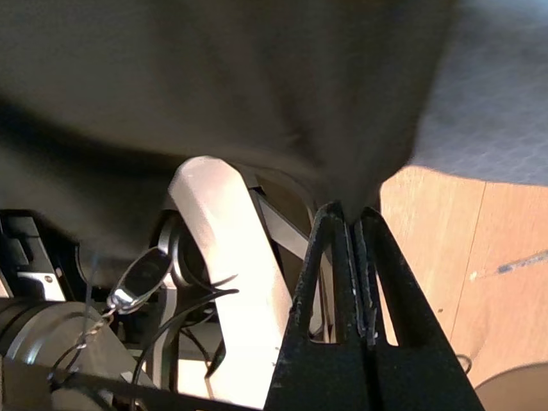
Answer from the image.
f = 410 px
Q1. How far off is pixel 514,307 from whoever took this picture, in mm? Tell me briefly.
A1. The camera sees pixel 514,307 at a depth of 654 millimeters.

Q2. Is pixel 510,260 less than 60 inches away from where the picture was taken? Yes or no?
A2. Yes.

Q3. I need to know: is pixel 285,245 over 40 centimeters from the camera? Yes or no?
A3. Yes.

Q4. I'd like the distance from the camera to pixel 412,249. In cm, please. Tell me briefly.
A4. In camera coordinates, pixel 412,249 has a depth of 67.9 centimeters.

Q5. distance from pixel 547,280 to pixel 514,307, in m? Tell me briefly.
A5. Pixel 514,307 lies at a distance from pixel 547,280 of about 0.071 meters.

